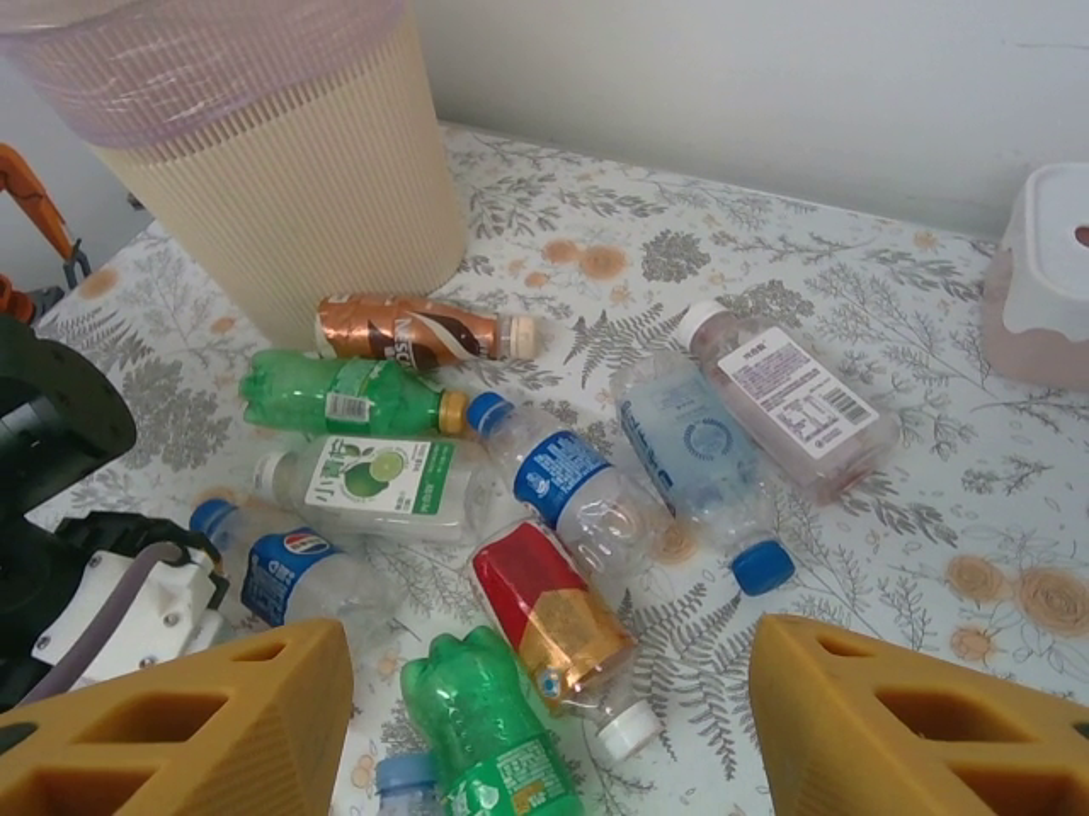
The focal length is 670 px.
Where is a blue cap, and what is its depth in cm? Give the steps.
Location: (761, 568)
Edges: (736, 580), (788, 554)
Apparent span = sqrt((788 - 736)^2 + (580 - 554)^2) = 58 px
Real span ≈ 3.2 cm
Depth = focal length * real span / apparent span = 670 * 3.2 / 58 = 37.0 cm
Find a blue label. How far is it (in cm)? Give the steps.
Location: (565, 459)
Edges: (529, 504), (585, 442)
Apparent span = sqrt((585 - 529)^2 + (504 - 442)^2) = 84 px
Real span ≈ 5.1 cm
Depth = focal length * real span / apparent span = 670 * 5.1 / 84 = 40.7 cm
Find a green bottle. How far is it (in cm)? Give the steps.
Location: (501, 765)
Edges: (436, 757), (534, 715)
Apparent span = sqrt((534 - 436)^2 + (757 - 715)^2) = 107 px
Real span ≈ 5.3 cm
Depth = focal length * real span / apparent span = 670 * 5.3 / 107 = 33.2 cm
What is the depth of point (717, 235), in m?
0.570
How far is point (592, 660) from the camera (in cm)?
33.9
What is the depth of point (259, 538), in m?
0.415
